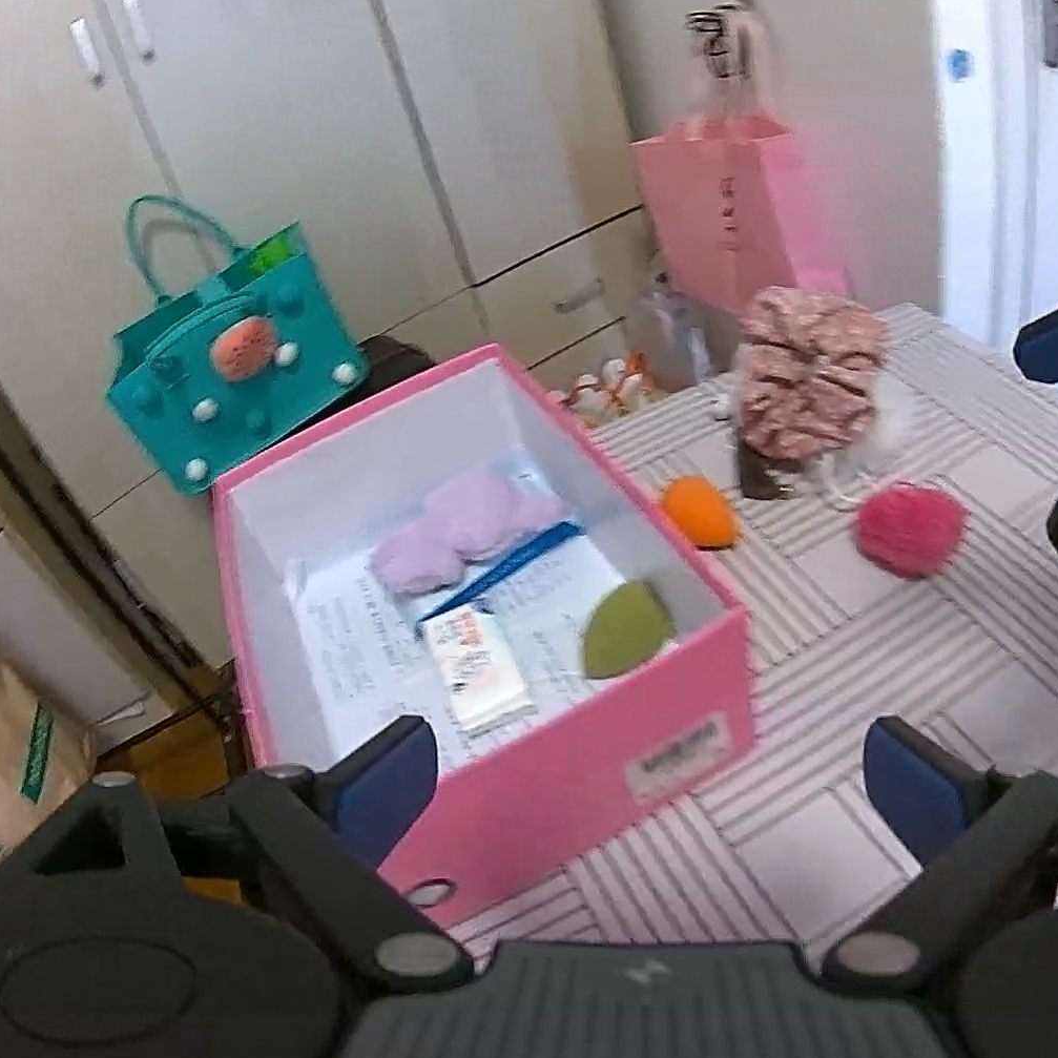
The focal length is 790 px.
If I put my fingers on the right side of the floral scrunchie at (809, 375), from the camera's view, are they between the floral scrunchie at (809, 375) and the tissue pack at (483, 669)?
no
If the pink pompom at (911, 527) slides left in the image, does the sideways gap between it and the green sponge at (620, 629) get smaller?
yes
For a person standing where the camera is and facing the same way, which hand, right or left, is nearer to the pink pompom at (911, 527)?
right
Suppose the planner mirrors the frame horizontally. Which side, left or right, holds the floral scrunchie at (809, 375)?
left
